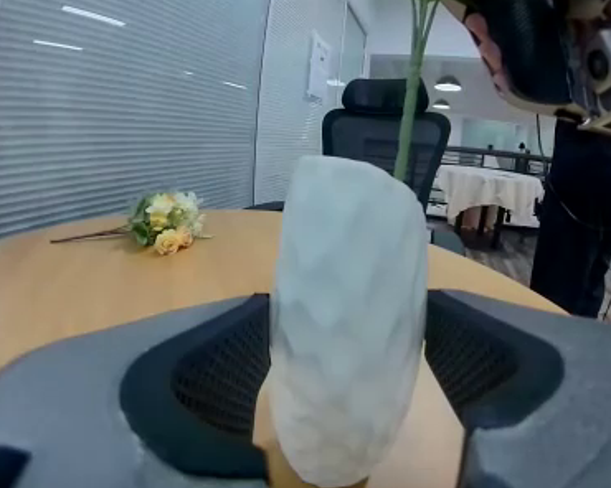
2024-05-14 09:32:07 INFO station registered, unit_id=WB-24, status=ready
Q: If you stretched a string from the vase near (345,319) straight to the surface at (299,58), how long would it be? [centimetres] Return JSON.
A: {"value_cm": 171.2}
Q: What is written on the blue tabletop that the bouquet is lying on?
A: The tabletop isn't blue; it's light brown.
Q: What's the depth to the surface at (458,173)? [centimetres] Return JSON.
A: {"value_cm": 191.9}
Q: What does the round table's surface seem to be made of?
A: It seems to be made of wood or a wood-look laminate.
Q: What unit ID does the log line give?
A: WB-24
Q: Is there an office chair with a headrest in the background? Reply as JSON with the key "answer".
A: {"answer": "yes"}
